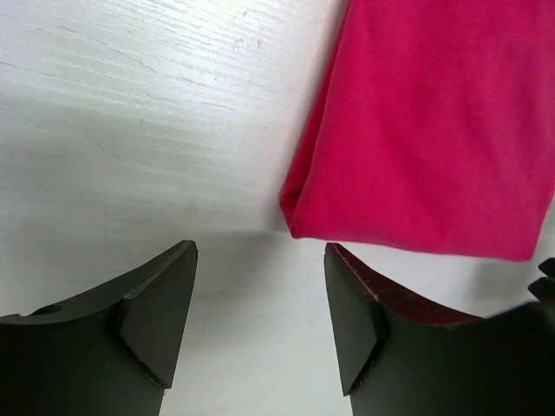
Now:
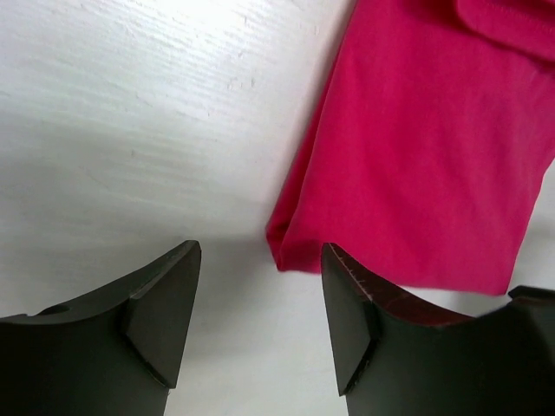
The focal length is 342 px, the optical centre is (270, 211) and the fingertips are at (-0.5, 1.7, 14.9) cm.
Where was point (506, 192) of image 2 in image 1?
[533, 154]
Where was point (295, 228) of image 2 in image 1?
[308, 194]
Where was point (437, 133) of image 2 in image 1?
[457, 90]
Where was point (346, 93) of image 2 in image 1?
[358, 50]
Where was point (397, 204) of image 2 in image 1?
[414, 168]
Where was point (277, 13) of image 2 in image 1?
out of view
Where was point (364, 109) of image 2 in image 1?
[378, 68]
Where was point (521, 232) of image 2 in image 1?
[549, 194]
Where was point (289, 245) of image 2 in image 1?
[302, 212]
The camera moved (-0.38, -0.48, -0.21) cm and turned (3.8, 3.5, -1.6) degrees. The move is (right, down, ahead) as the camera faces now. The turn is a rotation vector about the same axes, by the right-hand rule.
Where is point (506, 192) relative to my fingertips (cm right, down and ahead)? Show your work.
In image 1: (533, 154)
Lens distortion: small
With the camera's turn undone = (533, 154) rotated by (-3.8, -3.5, 1.6) degrees = (500, 186)
Parallax in x = 500 − 506 = -6 px, too small to triangulate
Depth by eye ≈ 22.9 cm
Right of the camera ≈ 16.0 cm
Down from the camera ≈ -1.3 cm
From the fingertips = (right, down, depth) − fingertips = (16.0, -1.3, 22.9) − (-0.5, 1.7, 14.9) = (16.5, -3.0, 8.0) cm
Between the fingers? no
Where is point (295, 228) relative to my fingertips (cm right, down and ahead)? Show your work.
In image 1: (308, 194)
Lens distortion: small, but the point shifts too little to triangulate reliably
Depth by eye ≈ 16.1 cm
Right of the camera = (x − centre x) × depth ÷ focal length = (295 − 270) × 16.1 ÷ 342 = 1.2 cm
Down from the camera = (y − centre y) × depth ÷ focal length = (228 − 211) × 16.1 ÷ 342 = 0.8 cm
From the fingertips = (right, down, depth) − fingertips = (1.2, 0.8, 16.1) − (-0.5, 1.7, 14.9) = (1.7, -0.9, 1.2) cm
Between the fingers? maybe
